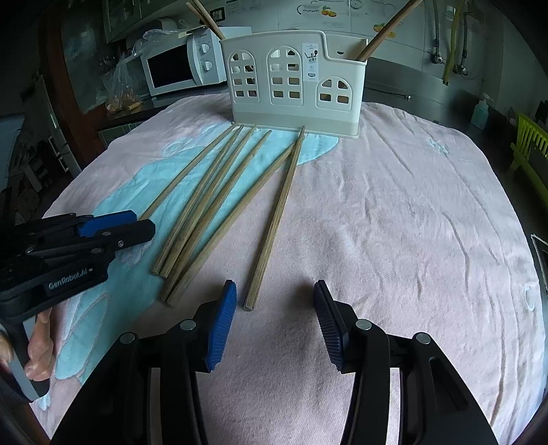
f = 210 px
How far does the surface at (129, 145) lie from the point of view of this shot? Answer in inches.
Close to 12.1 in.
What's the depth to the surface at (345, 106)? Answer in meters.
The depth is 0.219 m.
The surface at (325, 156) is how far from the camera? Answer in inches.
8.6 in.
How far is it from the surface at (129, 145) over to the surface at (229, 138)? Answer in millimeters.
Close to 221 mm.
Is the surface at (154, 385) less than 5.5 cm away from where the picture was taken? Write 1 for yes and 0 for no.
0
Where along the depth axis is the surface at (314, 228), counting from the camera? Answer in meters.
About 0.155 m from the camera.
